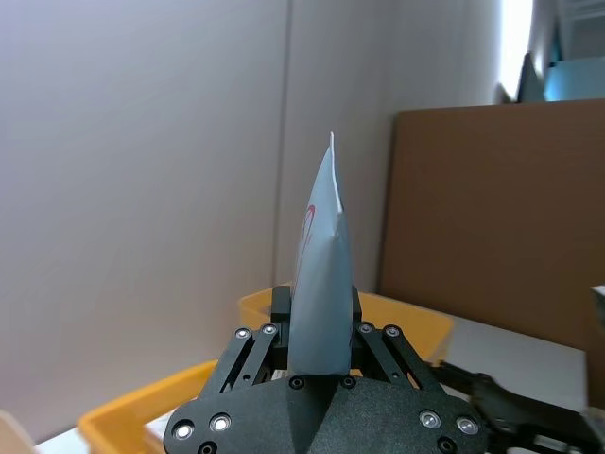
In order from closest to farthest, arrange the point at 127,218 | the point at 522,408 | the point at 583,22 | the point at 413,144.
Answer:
the point at 522,408 → the point at 127,218 → the point at 413,144 → the point at 583,22

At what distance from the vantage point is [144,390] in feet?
1.349

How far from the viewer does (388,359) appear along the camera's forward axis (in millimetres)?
145

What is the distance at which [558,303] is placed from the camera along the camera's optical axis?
0.784 m

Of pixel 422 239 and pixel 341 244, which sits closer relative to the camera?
pixel 341 244

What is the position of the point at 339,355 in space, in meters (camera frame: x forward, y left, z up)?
(0.140, -0.014, -0.048)

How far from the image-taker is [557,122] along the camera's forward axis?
0.762 m

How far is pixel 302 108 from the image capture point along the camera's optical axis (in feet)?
2.296

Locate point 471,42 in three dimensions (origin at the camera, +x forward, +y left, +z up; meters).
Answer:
(1.447, -0.666, 0.733)

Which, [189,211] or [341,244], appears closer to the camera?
[341,244]

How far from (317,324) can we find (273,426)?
0.036 metres

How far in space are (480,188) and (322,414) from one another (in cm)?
87.3

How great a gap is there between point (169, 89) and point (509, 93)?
7.273 feet

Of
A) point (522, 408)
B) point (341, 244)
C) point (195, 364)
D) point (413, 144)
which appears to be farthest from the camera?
point (413, 144)

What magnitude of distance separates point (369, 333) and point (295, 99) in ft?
1.958

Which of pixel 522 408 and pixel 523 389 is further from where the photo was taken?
pixel 523 389

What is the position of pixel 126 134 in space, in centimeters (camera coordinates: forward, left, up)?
(44.1, 20.9, 11.2)

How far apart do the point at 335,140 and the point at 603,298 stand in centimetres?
58.8

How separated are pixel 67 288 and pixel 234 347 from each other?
0.351 m

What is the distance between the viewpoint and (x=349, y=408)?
12.1 cm

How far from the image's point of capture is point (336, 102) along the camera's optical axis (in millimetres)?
785

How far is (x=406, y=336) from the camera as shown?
2.032 feet

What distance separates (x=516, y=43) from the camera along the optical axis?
7.036ft
